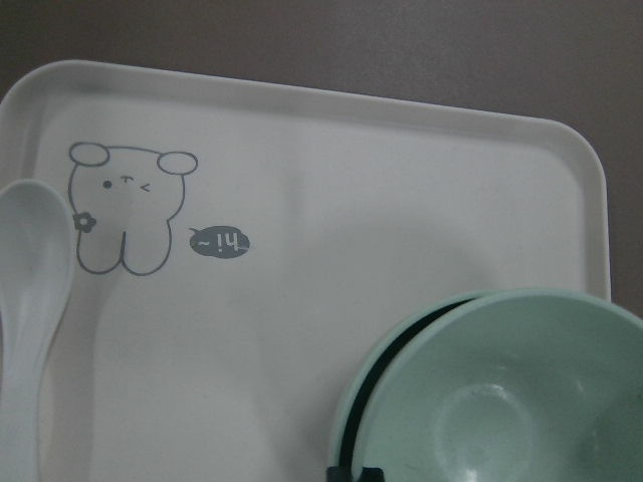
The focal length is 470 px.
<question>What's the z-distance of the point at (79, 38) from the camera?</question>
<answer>That's 233 mm.</answer>
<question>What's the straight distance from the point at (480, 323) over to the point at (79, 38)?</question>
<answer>Roughly 234 mm.</answer>
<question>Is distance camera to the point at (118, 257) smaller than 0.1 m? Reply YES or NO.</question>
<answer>NO</answer>
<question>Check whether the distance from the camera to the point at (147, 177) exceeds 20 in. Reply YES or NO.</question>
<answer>NO</answer>
